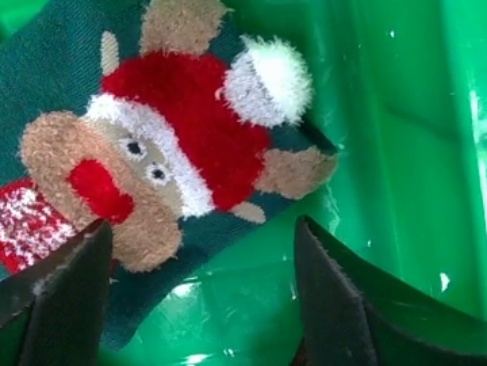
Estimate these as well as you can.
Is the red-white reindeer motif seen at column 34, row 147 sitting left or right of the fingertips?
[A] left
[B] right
[A] left
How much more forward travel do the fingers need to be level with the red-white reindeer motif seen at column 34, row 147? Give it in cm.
0.8 cm
